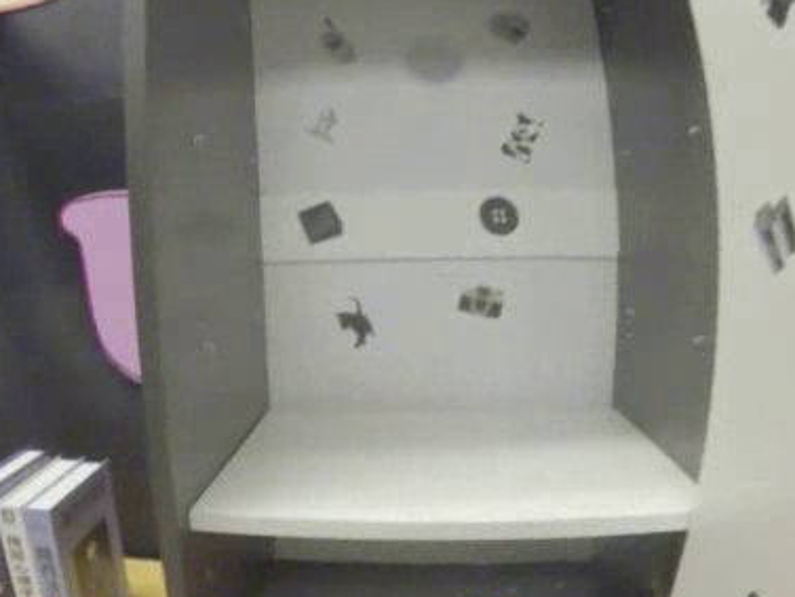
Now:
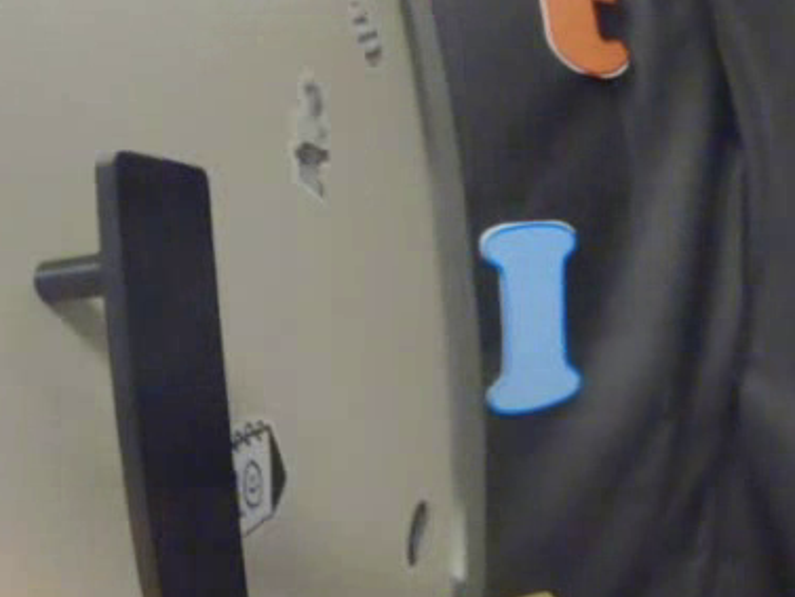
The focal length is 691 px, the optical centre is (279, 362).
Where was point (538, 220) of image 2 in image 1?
hidden
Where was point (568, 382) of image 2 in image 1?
hidden
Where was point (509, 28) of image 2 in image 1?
out of view
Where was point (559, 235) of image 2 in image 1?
hidden
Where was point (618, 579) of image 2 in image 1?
out of view
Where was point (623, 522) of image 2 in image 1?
out of view
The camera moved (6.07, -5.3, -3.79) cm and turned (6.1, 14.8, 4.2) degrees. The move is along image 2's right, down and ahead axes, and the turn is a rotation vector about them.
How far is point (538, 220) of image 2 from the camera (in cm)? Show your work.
In image 1: hidden, so can't triangulate
Estimated depth ≈ 90.7 cm
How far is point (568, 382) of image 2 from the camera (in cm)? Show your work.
In image 1: hidden, so can't triangulate
Estimated depth ≈ 92.8 cm
